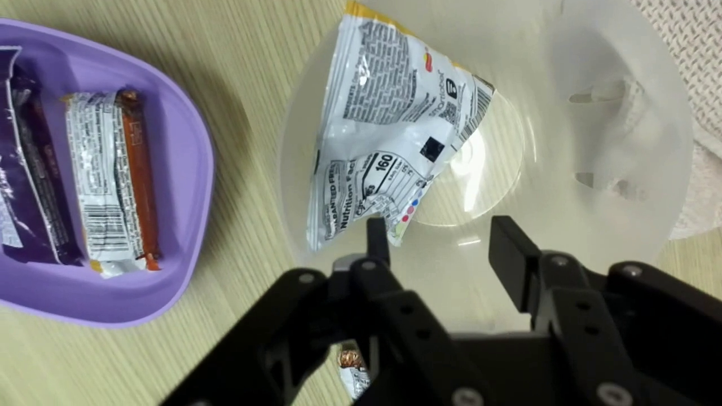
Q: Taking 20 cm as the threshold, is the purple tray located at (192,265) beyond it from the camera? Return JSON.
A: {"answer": true}
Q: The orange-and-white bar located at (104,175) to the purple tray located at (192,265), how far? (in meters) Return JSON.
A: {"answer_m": 0.076}
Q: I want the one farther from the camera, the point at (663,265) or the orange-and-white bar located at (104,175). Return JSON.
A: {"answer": "point at (663,265)"}
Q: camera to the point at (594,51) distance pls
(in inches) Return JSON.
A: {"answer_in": 8.7}
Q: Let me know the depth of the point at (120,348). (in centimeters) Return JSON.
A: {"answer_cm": 32.0}
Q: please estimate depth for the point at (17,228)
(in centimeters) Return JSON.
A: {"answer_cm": 26.0}
